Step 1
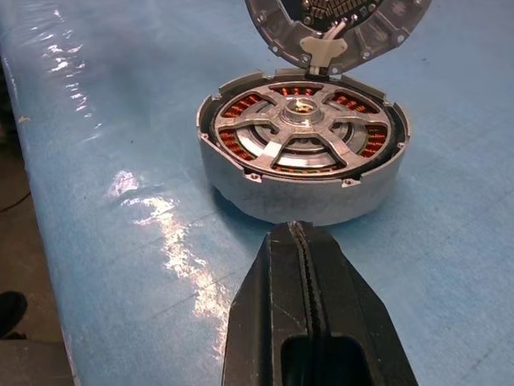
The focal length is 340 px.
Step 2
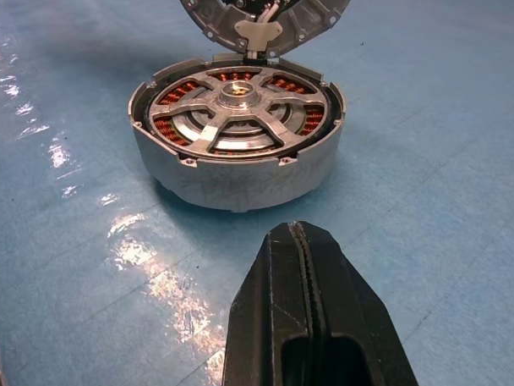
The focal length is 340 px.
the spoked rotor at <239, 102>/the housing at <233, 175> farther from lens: the spoked rotor
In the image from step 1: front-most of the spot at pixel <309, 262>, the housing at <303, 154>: the spot at pixel <309, 262>
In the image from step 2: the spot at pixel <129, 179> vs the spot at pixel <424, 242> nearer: the spot at pixel <424, 242>
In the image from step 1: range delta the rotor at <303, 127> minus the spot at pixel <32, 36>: -17.3 cm
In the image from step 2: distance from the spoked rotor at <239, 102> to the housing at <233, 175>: 4.3 cm
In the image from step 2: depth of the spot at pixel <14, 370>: 10.7 cm
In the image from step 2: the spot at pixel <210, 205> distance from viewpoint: 13.7 cm
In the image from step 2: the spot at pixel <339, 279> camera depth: 7.0 cm
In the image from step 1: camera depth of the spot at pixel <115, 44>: 30.6 cm
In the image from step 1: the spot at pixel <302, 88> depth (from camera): 18.7 cm
